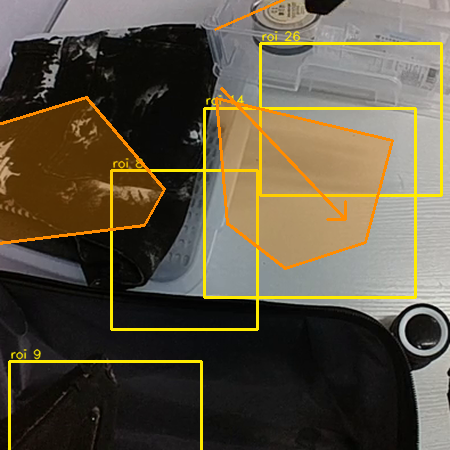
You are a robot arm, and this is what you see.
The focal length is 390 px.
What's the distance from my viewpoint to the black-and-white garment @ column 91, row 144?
~317 mm
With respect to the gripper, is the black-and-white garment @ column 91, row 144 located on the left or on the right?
left
